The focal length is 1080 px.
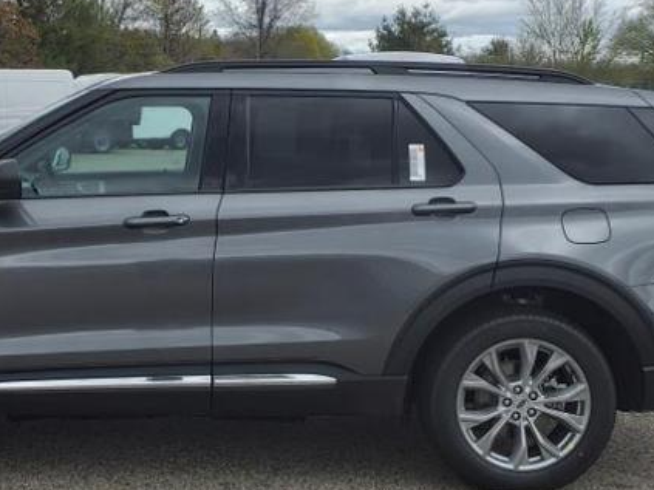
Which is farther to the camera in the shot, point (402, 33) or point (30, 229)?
point (402, 33)

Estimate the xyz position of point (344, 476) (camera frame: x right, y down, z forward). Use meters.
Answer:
(0.06, 0.95, 4.51)

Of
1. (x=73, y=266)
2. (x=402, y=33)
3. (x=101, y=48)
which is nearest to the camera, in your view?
(x=73, y=266)

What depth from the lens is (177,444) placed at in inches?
190

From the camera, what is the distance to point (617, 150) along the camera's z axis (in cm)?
450

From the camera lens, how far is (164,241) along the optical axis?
406cm

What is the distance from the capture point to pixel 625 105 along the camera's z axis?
15.1 ft

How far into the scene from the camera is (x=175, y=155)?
4.21m

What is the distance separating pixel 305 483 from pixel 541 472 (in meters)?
0.92

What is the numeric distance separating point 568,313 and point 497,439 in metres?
0.58

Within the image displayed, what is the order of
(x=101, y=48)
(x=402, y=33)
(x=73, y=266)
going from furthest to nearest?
(x=101, y=48) → (x=402, y=33) → (x=73, y=266)

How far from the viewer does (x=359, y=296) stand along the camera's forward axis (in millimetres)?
4157

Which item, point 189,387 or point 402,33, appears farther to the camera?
point 402,33

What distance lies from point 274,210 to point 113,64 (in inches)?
2817

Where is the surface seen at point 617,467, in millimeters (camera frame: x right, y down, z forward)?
(1223, 947, 4812)

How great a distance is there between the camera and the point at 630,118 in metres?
4.57

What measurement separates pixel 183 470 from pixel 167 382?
0.61 m

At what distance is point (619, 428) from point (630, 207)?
1.43 m

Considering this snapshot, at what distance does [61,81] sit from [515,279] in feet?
73.8

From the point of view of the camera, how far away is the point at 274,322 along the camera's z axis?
4.13 m

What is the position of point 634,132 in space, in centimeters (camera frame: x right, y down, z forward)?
(123, -46, 454)

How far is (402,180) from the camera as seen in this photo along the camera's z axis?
14.1 feet
